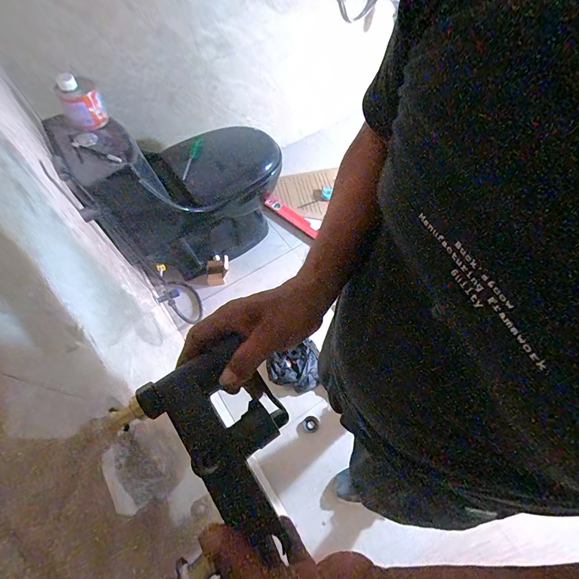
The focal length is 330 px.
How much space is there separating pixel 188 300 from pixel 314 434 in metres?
0.688

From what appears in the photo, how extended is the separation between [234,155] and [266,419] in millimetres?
1071

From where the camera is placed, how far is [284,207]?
1626mm

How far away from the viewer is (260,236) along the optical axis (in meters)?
1.599

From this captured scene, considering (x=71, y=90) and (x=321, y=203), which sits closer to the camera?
(x=71, y=90)

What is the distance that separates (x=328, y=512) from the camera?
3.637ft

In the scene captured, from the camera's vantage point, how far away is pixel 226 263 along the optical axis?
135.6cm

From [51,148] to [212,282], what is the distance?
689 millimetres

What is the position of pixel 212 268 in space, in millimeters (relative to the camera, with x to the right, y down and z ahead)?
(-329, -91, 1428)

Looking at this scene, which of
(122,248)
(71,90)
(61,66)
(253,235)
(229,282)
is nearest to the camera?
(61,66)

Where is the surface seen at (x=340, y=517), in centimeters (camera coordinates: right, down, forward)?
(16.7, 74.9, 109.4)

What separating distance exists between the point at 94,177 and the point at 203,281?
672mm

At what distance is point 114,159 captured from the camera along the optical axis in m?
0.865

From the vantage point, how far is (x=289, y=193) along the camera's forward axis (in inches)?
64.91

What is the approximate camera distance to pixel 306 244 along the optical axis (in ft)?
5.033

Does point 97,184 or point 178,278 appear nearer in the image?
point 97,184

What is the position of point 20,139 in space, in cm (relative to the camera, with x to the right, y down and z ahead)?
(-60.8, -33.9, 75.3)

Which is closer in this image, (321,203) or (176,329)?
(176,329)

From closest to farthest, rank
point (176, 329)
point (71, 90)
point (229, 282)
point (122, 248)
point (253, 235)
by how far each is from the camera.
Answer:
point (71, 90) → point (122, 248) → point (176, 329) → point (229, 282) → point (253, 235)

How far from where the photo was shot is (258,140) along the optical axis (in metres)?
1.269

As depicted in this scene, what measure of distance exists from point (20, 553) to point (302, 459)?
837mm

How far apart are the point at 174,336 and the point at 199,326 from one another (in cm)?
97.2

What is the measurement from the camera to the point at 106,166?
836 mm
